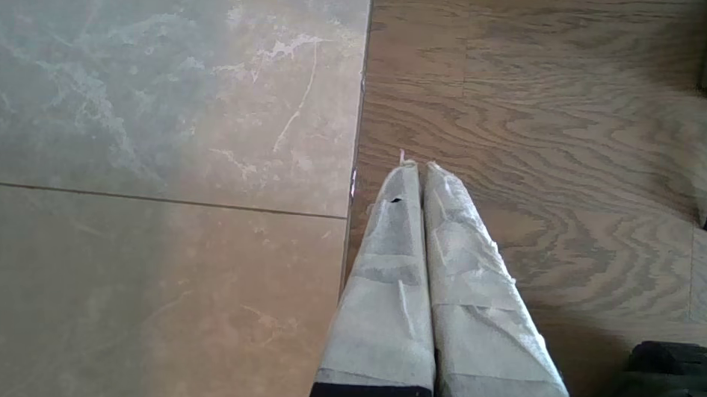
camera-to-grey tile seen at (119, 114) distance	0.62 meters.
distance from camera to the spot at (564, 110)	0.60 meters.
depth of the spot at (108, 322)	0.59 meters.
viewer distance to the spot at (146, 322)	0.59 meters.
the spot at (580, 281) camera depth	0.58 meters.
